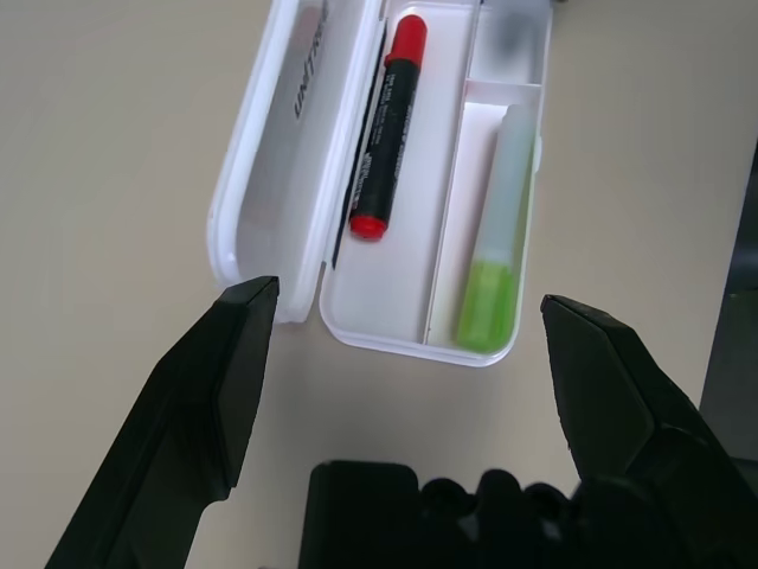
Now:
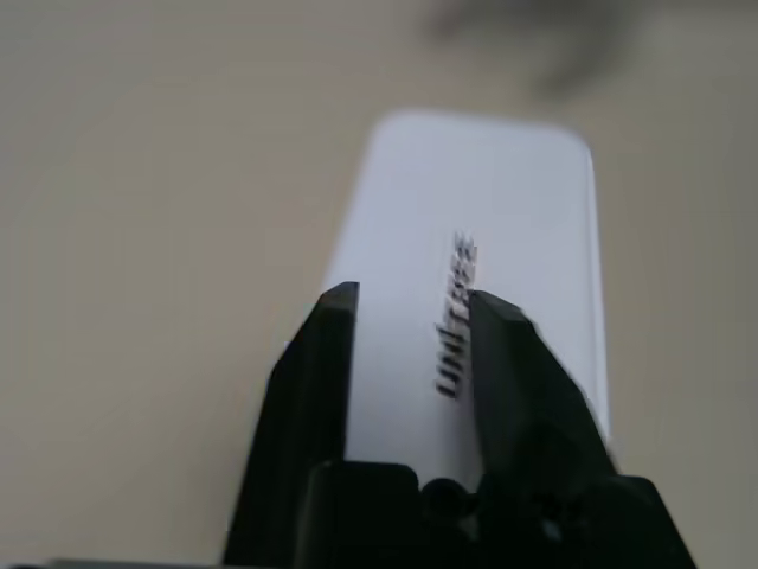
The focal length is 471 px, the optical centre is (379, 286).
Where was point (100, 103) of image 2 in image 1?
out of view
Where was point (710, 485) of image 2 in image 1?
[623, 259]
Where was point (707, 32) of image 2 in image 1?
out of view
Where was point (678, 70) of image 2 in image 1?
out of view
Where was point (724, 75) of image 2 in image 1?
out of view
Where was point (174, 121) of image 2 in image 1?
out of view
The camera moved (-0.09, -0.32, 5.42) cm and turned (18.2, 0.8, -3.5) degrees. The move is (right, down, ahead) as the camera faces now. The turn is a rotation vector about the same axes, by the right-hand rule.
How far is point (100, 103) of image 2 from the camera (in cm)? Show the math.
In image 1: out of view, so can't triangulate
Depth ≈ 29.5 cm
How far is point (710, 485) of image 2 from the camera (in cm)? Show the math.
In image 1: (623, 259)
Lens distortion: small
Corrected for the turn = (623, 259) rotated by (-18.2, -0.8, 3.5) degrees = (620, 427)
Shift in x = 620 - 710 = -90 px
Pixels from centre = 620 - 379 = 241 px
Depth = (focal length × move right - pixels from centre × move ahead) / shift = (471 × (-0.09) - 241 × 5.42) / (-90) = (-42.39 - 1306.22) / (-90) = -1348.61 / (-90) = 15.0 cm
